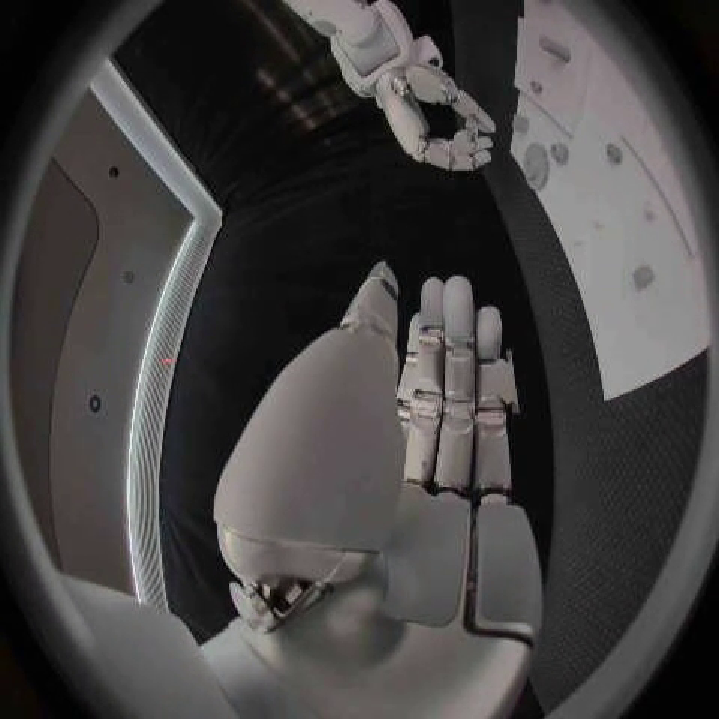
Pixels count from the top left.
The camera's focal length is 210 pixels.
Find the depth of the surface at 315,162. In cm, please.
Roughly 114.4 cm from the viewpoint.

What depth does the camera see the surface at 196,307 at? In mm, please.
It's about 976 mm away.

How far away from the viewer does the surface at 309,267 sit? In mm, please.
It's roughly 849 mm from the lens.

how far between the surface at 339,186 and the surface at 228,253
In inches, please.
They're about 30.8 in apart.

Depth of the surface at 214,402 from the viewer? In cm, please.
Looks like 74.0 cm.

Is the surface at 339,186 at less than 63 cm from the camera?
No

